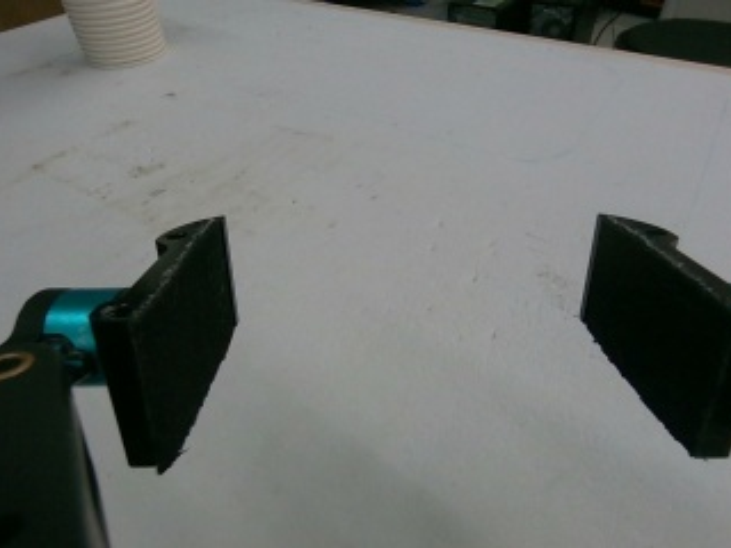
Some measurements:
hey which is further back, point 7,231 or point 563,49
Return JSON.
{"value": "point 563,49"}

So is point 707,384 further from the camera than 10 cm, would you say? Return JSON.
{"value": false}

Point 540,140 or point 707,466: which one is farther away from the camera? Return JSON.
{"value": "point 540,140"}

What is the distance between the camera and point 99,412? Measure in cm. No need to be exact. Return JSON.
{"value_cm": 18}

the depth at point 341,524? Measure in cm. No need to be exact. Return JSON.
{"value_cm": 15}

I'm wondering how far point 563,49 is from point 540,140. Measure in cm. No need to be exact. Return JSON.
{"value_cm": 17}

how far point 7,231 from point 707,466
Measure in cm. No need to be exact. Return JSON.
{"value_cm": 33}

